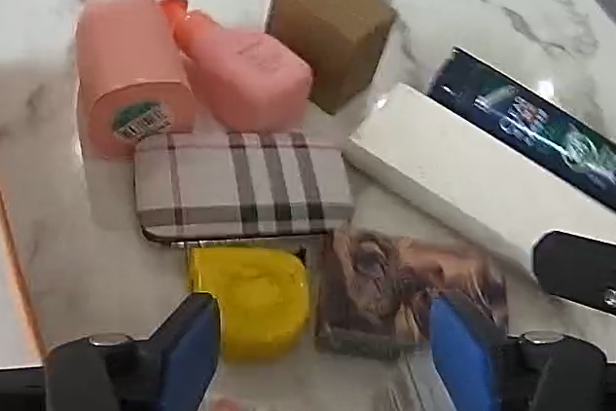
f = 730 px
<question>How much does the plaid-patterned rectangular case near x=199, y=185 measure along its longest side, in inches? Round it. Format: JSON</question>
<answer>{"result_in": 4}</answer>
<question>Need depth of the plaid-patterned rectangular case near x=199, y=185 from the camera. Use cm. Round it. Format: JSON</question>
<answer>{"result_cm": 34}</answer>
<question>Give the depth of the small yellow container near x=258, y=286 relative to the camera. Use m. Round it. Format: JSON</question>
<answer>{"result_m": 0.31}</answer>
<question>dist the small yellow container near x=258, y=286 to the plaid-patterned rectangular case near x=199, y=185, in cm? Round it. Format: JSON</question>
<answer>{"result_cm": 6}</answer>
